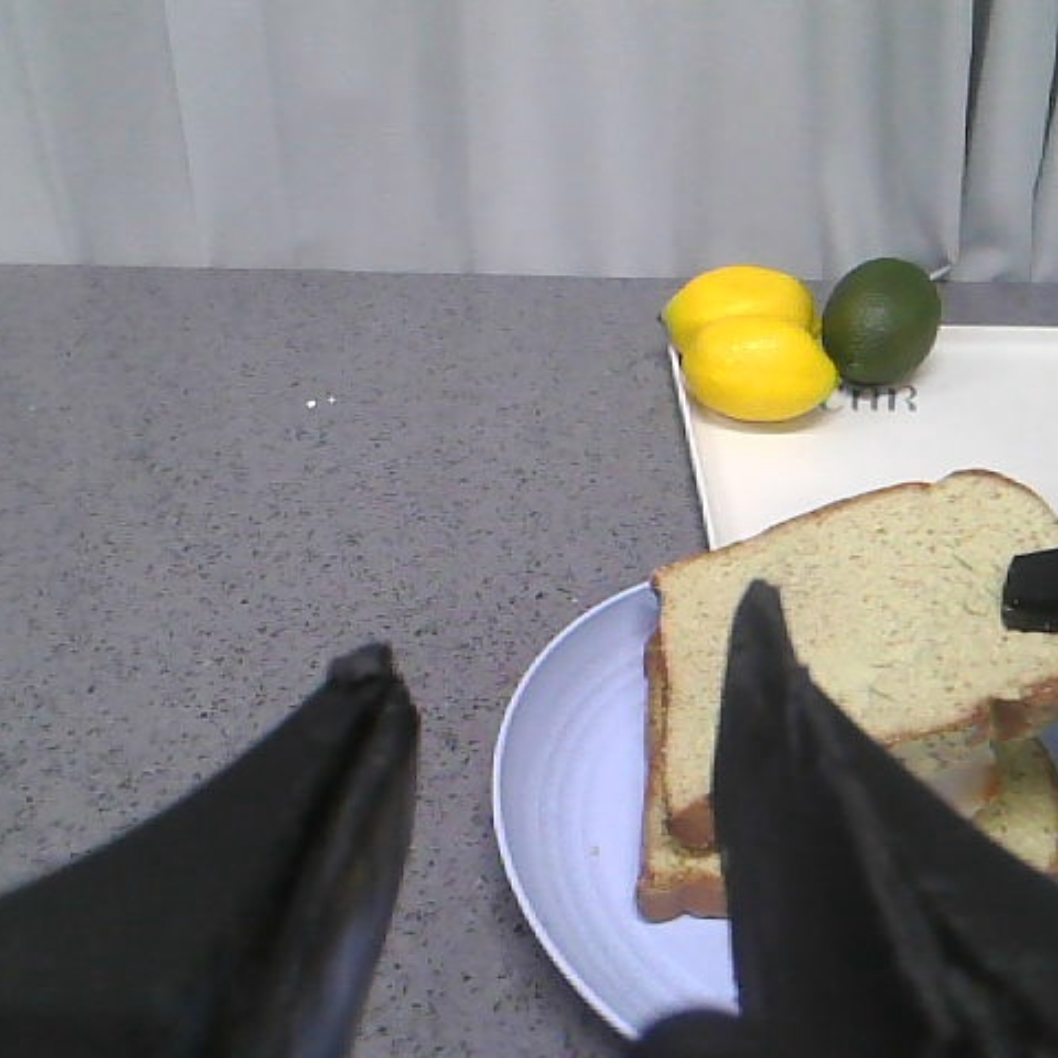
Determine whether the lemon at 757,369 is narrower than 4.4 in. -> Yes
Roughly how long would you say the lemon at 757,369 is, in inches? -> Roughly 3.2 in
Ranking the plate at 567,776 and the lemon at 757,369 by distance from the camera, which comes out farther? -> The lemon
